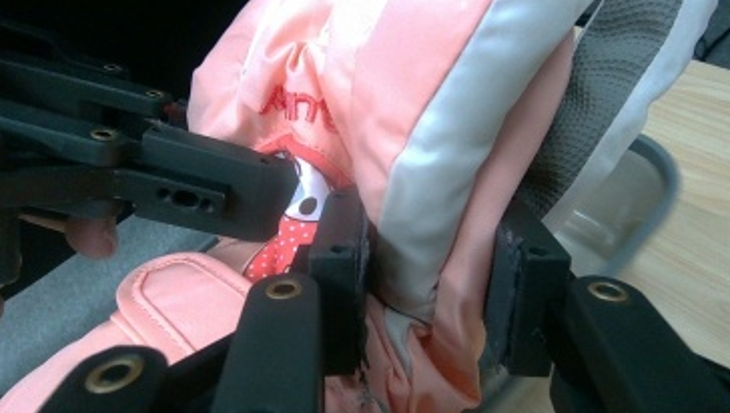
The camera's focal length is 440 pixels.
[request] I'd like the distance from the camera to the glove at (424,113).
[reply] about 7.0 centimeters
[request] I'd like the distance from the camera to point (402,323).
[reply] about 9.0 centimeters
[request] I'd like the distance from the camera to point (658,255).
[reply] about 27.8 centimeters
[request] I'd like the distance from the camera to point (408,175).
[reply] about 7.4 centimeters
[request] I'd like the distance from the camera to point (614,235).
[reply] about 28.8 centimeters
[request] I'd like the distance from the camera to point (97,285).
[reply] about 131.6 centimeters
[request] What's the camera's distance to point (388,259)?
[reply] about 8.7 centimeters
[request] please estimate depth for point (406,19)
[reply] about 7.1 centimeters
